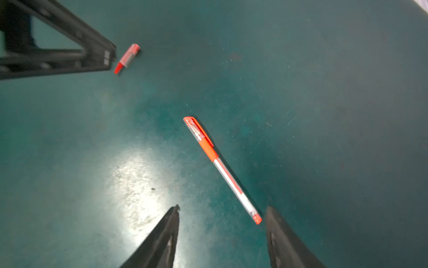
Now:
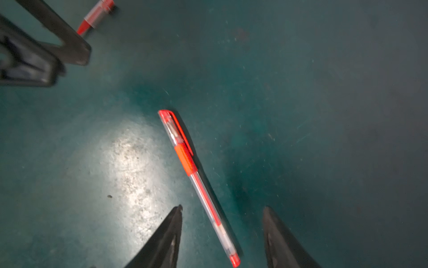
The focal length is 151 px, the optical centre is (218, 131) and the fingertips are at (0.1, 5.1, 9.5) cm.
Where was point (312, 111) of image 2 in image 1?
[294, 101]
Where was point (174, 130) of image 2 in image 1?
[197, 130]
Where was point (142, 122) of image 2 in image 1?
[171, 129]
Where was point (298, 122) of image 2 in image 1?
[286, 110]
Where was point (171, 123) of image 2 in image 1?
[194, 125]
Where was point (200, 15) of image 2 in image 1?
[203, 47]
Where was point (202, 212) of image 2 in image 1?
[227, 188]
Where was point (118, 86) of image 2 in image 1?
[148, 105]
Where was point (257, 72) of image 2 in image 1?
[250, 80]
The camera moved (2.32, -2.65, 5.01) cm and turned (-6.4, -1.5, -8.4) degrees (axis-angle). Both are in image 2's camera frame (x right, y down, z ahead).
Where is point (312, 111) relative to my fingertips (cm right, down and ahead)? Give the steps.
Match in image 1: (294, 101)
Lens distortion: small, but non-square pixels can throw off triangulation
Depth ~ 15.6 cm
Right of the camera ~ 9.8 cm
Down from the camera ~ -1.9 cm
Offset = (right, down, depth) - fingertips = (9.8, -1.9, 15.6) - (0.1, 5.1, 9.5) = (9.7, -7.0, 6.1) cm
If I closed now, would that point be between the fingertips? no
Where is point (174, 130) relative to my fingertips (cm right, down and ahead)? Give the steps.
Match in image 1: (197, 130)
Lens distortion: small
With the camera's turn undone = (197, 130) rotated by (6.4, 1.5, 8.4) degrees = (202, 110)
Parallax in x = 202 - 174 = 28 px
Pixels from centre = 202 - 218 = -16 px
Depth = (focal length * move right - pixels from centre * move ahead) / parallax = (151 * 2.32 - (-16) * 5.01) / 28 = (350.32 - (-80.16)) / 28 = 430.48 / 28 = 15.4 cm
Right of the camera = (x - centre x) * depth / focal length = (174 - 218) * 15.4 / 151 = -4.5 cm
Down from the camera = (y - centre y) * depth / focal length = (130 - 131) * 15.4 / 151 = -0.1 cm
Offset = (right, down, depth) - fingertips = (-4.5, -0.1, 15.4) - (0.1, 5.1, 9.5) = (-4.6, -5.2, 5.9) cm
If I closed now, would that point be between the fingertips? no
